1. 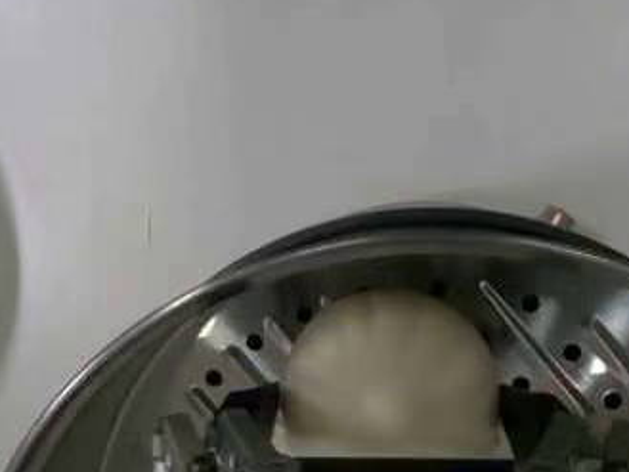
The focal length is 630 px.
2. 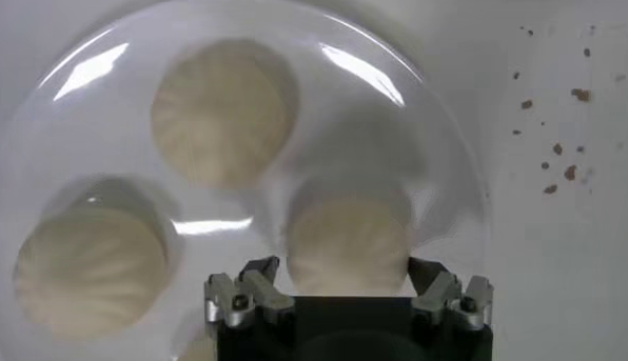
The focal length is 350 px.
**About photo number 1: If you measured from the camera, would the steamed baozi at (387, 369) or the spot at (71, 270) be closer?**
the steamed baozi at (387, 369)

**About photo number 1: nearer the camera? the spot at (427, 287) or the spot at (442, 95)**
the spot at (427, 287)

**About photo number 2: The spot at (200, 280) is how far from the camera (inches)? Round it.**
approximately 10in

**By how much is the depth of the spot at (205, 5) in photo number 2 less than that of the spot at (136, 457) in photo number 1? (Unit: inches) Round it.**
2in

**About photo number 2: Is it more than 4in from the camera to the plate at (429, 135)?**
yes

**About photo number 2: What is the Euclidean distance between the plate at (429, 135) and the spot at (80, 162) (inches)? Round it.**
approximately 9in

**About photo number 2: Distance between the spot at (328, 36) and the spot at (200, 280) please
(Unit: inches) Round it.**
approximately 7in

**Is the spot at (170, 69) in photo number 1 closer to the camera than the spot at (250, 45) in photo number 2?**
no

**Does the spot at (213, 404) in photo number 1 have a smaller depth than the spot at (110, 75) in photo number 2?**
no

